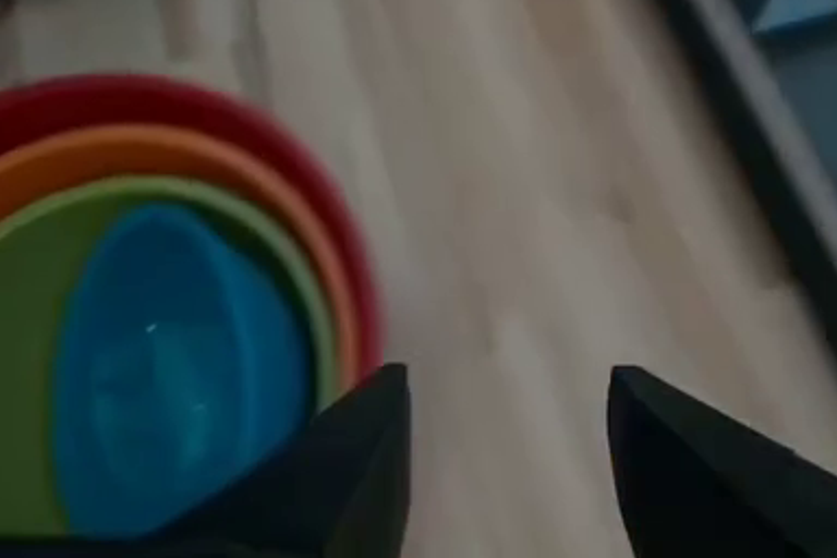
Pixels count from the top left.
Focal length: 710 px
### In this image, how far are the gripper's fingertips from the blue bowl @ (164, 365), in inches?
9.7 inches

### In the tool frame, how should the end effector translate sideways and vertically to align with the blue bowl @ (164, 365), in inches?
left 5.3 inches, down 3.7 inches

